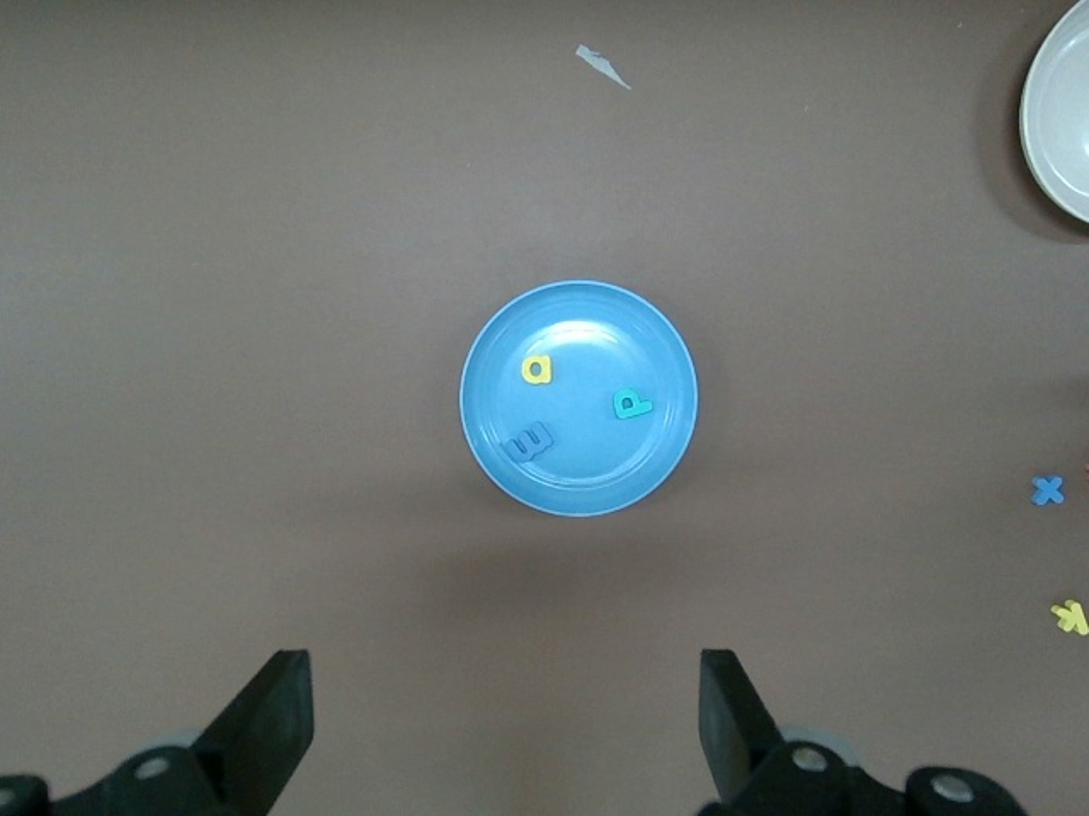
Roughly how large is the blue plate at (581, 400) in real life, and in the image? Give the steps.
Real span ≈ 19.6 cm
Edges: (495, 481), (661, 315)
Apparent span = √((661 − 495)² + (481 − 315)²) = 235 px
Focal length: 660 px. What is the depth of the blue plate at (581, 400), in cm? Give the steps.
Distance = focal length × real span / apparent span = 660 × 19.6 / 235 = 55.0 cm
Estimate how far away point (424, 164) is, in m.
0.55
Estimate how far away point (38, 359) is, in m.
0.56
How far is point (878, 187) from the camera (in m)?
0.55
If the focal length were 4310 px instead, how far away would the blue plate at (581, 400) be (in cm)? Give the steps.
Distance = focal length × real span / apparent span = 4310 × 19.6 / 235 = 359.5 cm
